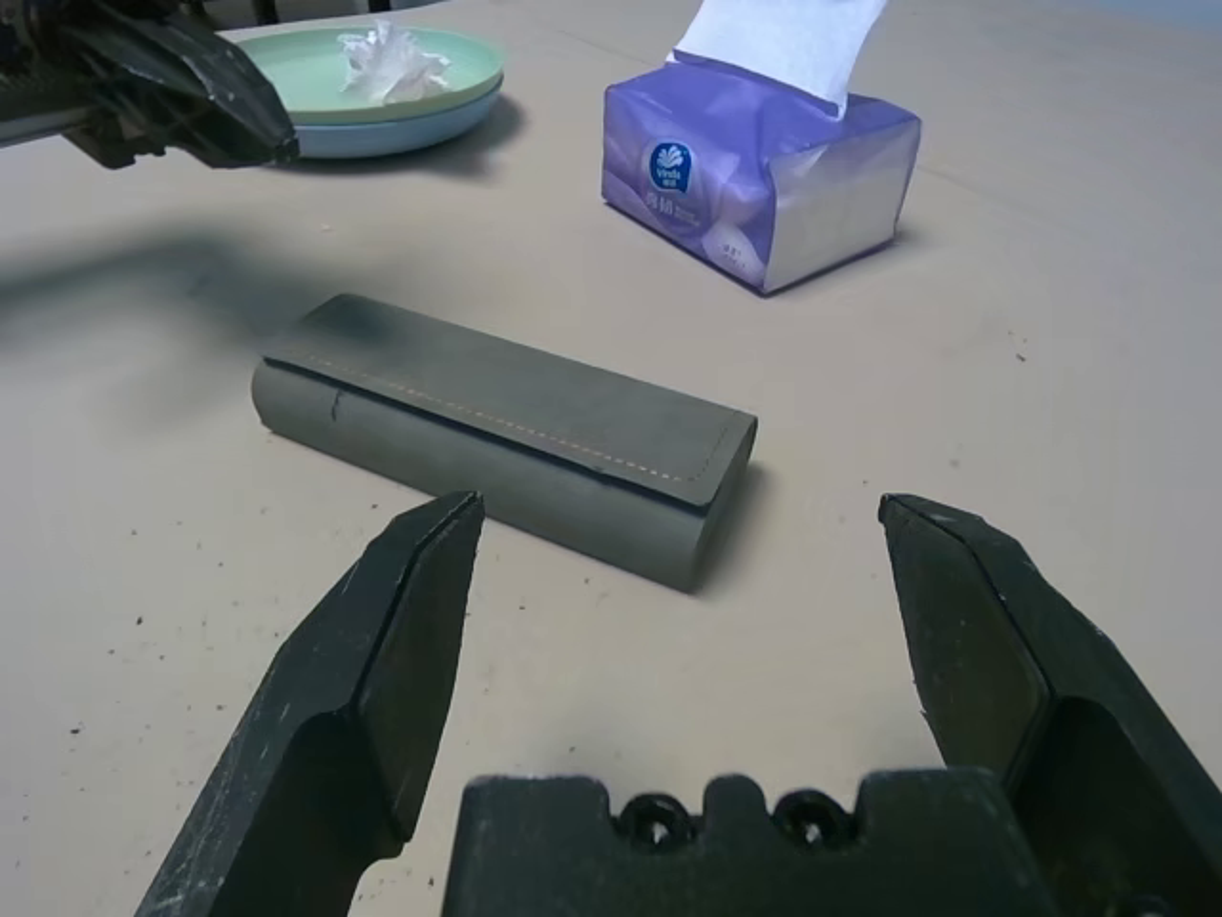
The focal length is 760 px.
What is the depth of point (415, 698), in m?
0.09
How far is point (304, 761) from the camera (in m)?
0.07
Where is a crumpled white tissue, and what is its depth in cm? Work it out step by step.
Location: (392, 58)
Edge pixels: (349, 67), (442, 57)
Size in pixels = sqrt((442 - 349)^2 + (67 - 57)^2) = 94 px
Actual size: about 4.9 cm
Depth = focal length * actual size / size in pixels = 760 * 4.9 / 94 = 39.6 cm
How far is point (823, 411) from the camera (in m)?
0.27
